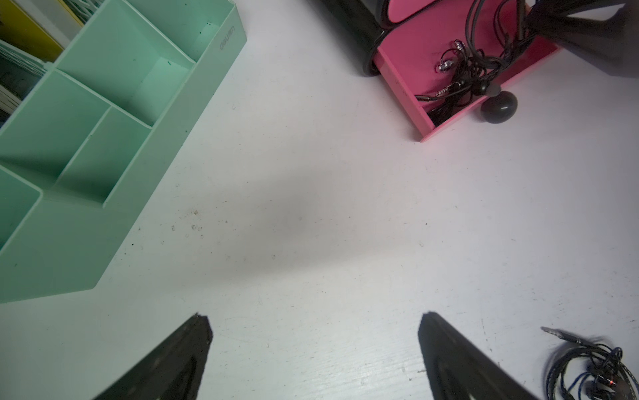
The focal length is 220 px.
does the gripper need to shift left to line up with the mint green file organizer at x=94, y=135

Yes.

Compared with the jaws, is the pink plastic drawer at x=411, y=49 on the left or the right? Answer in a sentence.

The pink plastic drawer at x=411, y=49 lies to the gripper's right.

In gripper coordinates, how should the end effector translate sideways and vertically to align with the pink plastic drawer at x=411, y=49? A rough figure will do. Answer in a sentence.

The in-plane displacement from the gripper axis to the pink plastic drawer at x=411, y=49 amounts to 12 cm right and 12 cm up.

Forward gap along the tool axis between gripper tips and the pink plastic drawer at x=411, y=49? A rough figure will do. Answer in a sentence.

In the gripper's forward direction, the gap from the tips to the pink plastic drawer at x=411, y=49 measures 26 cm.

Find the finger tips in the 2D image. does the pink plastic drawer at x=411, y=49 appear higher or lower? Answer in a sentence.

The pink plastic drawer at x=411, y=49 is higher in the 2D image.

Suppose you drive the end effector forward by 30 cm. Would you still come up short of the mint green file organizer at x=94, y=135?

No.

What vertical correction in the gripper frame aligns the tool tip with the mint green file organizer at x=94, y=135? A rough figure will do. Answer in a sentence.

The up/down move of the end effector in its own frame that lines it up with the mint green file organizer at x=94, y=135 is 5 cm up.

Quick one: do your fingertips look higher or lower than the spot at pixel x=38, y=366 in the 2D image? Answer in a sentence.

In the 2D image, the fingertips appear higher than the spot at pixel x=38, y=366.

